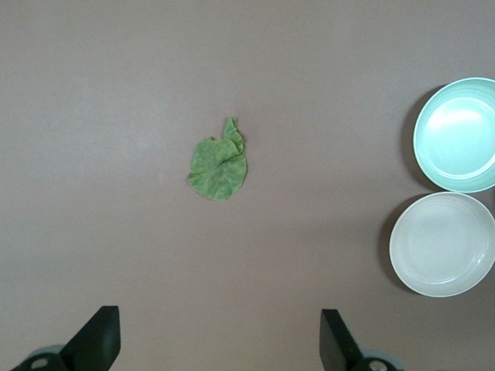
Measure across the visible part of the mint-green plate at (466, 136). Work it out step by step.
Actual size ≈ 19.6 cm
Edge pixels: (466, 79), (466, 192)
Size in pixels = 192 − 79 = 113 px
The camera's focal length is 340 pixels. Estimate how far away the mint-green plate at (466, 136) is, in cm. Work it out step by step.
Distance from the camera = focal length × actual size / size in pixels = 340 × 19.6 / 113 = 59.0 cm
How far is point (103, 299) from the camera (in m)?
0.66
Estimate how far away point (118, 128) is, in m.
0.62
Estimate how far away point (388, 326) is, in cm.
66.3
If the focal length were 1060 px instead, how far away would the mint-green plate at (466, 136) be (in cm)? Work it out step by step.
Distance from the camera = focal length × actual size / size in pixels = 1060 × 19.6 / 113 = 183.9 cm
